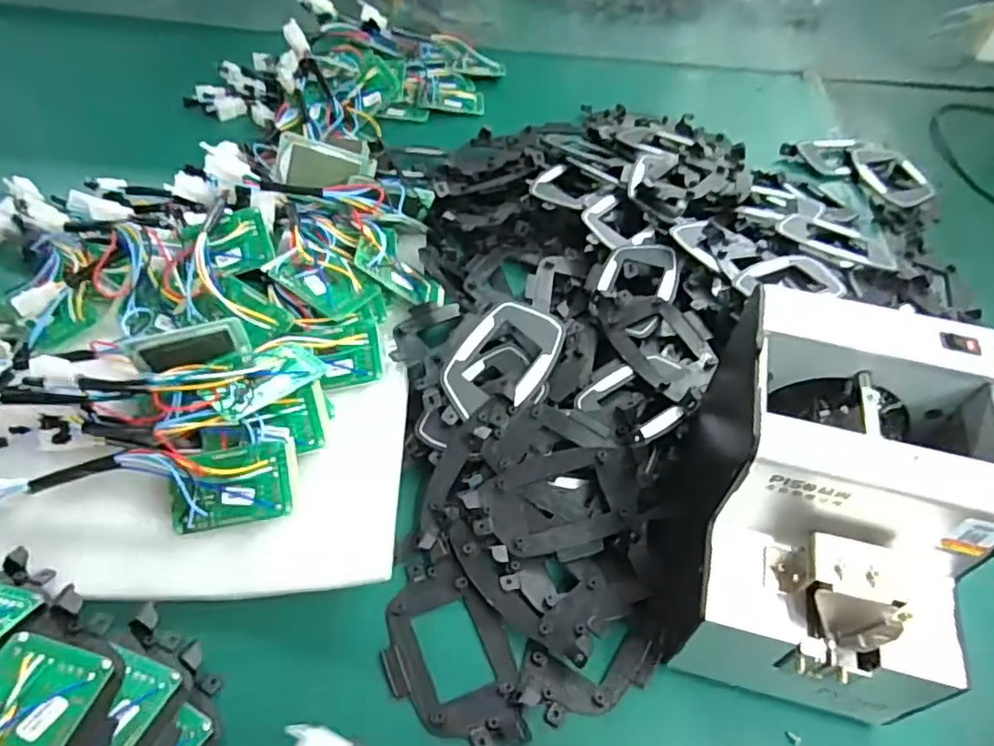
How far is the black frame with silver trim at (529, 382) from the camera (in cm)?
44.4
